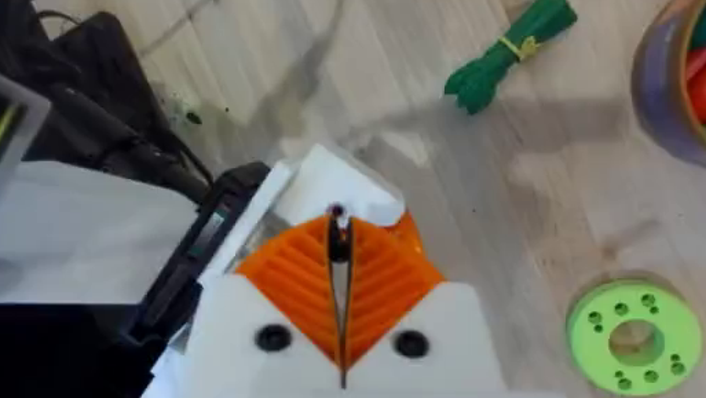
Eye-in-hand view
Report the depth value at the point at 544,219. Report lengths in inches. Digits only. Answer: 15.6
Report the depth value at the point at 622,236. Report lengths in inches. Digits only. Answer: 15.4
Report the depth value at the point at 478,59. Report lengths in inches. Digits only. Answer: 14.7
Report the depth value at the point at 438,54. Report lengths in inches. Digits only. Answer: 15.4
Report the depth value at the point at 226,249. Report lengths in inches. Digits only. Answer: 9.1
